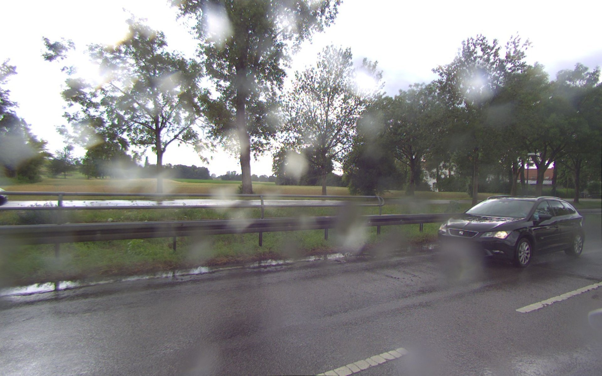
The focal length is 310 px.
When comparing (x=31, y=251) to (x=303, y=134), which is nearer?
(x=31, y=251)

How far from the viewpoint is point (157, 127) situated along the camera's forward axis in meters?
21.2

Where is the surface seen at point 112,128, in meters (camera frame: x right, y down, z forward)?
(-11.61, -3.60, 18.77)

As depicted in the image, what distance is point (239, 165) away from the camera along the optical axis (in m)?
25.7

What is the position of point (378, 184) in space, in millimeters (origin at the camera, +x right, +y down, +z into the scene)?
(8370, -680, 34377)

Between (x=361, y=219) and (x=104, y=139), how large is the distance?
1836cm

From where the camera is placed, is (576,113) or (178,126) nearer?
(178,126)

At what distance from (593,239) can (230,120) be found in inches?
909

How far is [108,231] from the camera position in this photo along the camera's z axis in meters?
5.77

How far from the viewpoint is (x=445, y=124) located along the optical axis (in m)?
22.5

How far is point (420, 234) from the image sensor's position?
9806 mm

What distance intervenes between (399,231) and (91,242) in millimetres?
8444

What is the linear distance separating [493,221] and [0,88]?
37.1m

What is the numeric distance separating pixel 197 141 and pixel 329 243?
55.8 ft

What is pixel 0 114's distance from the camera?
2515 centimetres

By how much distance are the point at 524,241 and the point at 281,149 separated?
77.0ft

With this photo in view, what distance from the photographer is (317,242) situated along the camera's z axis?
7883 mm

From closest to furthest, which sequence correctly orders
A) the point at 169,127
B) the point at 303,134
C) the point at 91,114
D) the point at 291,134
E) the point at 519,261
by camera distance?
the point at 519,261 < the point at 91,114 < the point at 169,127 < the point at 303,134 < the point at 291,134

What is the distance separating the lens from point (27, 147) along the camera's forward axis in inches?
1811

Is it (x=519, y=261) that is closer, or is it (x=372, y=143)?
(x=519, y=261)

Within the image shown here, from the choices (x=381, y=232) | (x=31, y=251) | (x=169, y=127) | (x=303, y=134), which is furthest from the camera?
(x=303, y=134)

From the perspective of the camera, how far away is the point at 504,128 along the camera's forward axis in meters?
25.1

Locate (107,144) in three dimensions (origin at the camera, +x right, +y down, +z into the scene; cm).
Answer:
(-1398, -309, 2198)
